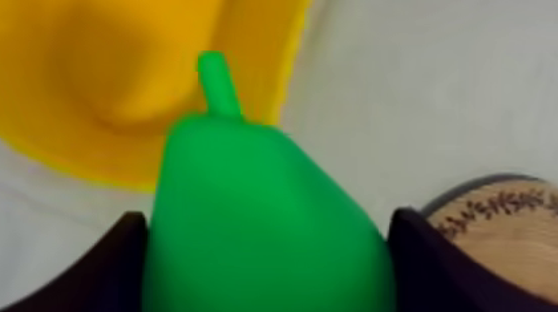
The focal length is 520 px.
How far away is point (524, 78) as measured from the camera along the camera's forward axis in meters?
0.445

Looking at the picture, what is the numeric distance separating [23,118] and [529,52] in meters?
0.432

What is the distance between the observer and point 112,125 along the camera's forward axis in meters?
0.368

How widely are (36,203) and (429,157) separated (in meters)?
0.329

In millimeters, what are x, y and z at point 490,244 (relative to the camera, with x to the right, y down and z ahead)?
(200, 85, 452)

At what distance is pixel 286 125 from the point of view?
0.405 m

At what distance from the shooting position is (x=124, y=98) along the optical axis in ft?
1.232

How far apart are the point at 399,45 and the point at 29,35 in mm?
292

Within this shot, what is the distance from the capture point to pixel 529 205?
1.472 feet

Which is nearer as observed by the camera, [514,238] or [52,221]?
[52,221]

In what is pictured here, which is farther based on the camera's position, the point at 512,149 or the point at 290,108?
the point at 512,149

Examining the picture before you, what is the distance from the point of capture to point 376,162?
424 mm

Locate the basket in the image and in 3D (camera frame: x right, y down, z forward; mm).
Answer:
[121, 25], at (-119, -98, 369)

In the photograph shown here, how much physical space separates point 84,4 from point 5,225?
18.5cm

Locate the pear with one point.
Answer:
[259,247]

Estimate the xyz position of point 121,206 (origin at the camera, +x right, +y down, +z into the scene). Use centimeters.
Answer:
(-12.2, 4.0, 38.6)

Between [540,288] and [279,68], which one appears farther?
[540,288]

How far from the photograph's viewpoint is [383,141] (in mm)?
424

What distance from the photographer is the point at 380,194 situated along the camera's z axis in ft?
1.405
